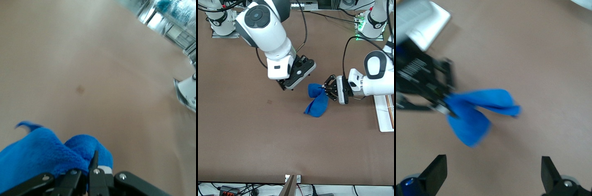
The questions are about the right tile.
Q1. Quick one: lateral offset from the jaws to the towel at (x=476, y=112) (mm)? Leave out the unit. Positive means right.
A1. -57

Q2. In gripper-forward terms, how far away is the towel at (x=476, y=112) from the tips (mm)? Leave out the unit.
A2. 223

